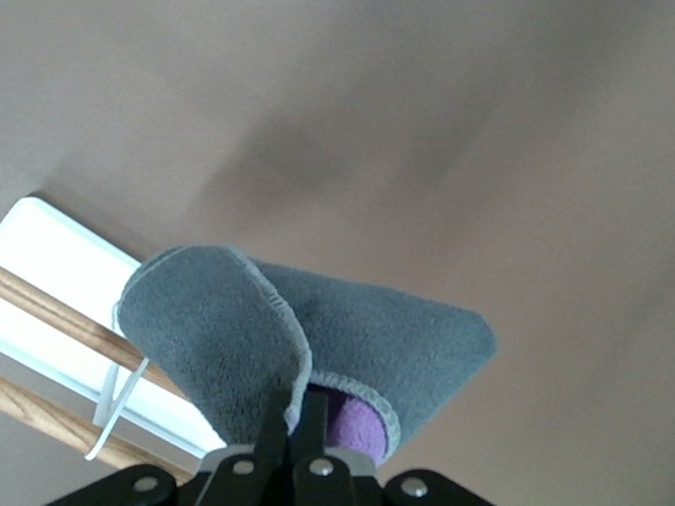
Input: What's the camera's distance to the spot at pixel 383,73?
Output: 43.1 centimetres.
Input: The spot at pixel 457,18 from the spot at pixel 532,321, distance?
Output: 27.2 centimetres.
Input: Camera distance of the spot at pixel 284,145?
Output: 42.4 centimetres.
Input: How far does the camera sit from the spot at pixel 532,321?
Output: 51.3 centimetres.
Input: Assess if the spot at pixel 613,67 is at a larger distance from the camera than the spot at pixel 25,272.
Output: Yes.
Input: how far apart the spot at pixel 383,73 and the spot at pixel 80,117
Output: 22.5 centimetres.
